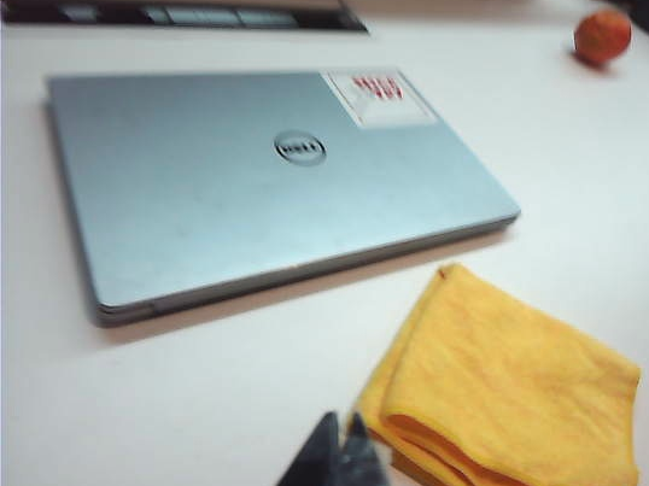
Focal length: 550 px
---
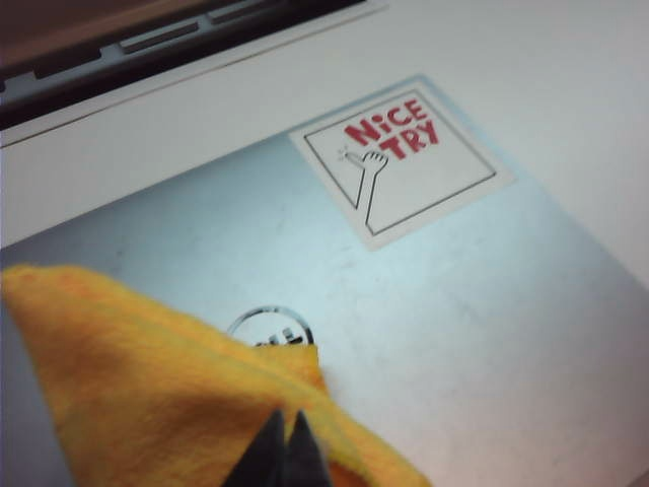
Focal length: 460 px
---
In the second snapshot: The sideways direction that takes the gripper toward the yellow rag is left.
